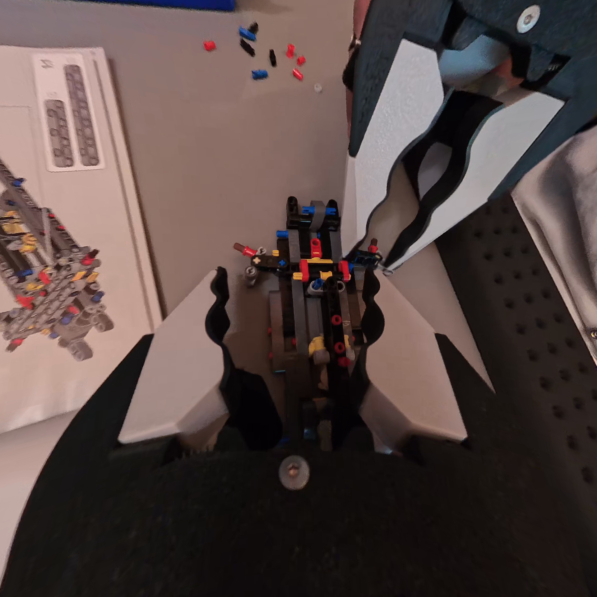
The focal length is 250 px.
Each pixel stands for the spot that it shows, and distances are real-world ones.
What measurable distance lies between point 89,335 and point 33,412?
41 millimetres

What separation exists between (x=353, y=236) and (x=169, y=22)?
0.268m

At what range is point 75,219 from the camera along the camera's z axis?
15.5cm

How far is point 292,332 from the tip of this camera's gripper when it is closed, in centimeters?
4.0

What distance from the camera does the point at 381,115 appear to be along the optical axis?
10.3 centimetres

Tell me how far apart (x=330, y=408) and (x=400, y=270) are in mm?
130

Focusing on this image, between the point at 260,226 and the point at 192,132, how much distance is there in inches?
3.71

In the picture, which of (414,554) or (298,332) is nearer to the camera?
(414,554)

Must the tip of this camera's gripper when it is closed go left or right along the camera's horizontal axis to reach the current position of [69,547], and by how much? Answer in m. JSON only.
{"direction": "left", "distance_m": 0.040}

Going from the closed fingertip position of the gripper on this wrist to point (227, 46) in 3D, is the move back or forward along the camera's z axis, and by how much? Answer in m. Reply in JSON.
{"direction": "forward", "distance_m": 0.082}

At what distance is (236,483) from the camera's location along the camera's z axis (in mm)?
48

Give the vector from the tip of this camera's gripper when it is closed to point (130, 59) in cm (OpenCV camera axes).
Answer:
(-13.5, -17.9, 5.0)

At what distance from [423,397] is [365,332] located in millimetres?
44

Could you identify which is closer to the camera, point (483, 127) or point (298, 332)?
point (483, 127)

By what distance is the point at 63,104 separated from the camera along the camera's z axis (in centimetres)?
17.4

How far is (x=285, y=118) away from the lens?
0.228 metres

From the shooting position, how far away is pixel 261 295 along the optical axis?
0.573ft

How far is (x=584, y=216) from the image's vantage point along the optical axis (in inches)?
8.55

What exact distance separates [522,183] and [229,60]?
0.339 meters

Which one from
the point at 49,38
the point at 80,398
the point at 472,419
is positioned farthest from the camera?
the point at 49,38

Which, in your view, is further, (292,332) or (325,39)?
(325,39)

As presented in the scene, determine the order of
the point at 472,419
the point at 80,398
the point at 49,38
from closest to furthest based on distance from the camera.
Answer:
the point at 472,419, the point at 80,398, the point at 49,38

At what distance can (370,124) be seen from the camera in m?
0.106

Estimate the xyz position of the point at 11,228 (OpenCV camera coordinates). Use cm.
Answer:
(-16.5, -4.0, 14.4)

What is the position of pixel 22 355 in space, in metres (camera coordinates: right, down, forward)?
(-0.142, 0.029, 0.128)

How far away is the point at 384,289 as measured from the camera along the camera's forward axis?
0.374 feet

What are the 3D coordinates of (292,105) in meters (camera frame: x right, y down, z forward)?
(-0.006, -0.181, 0.235)
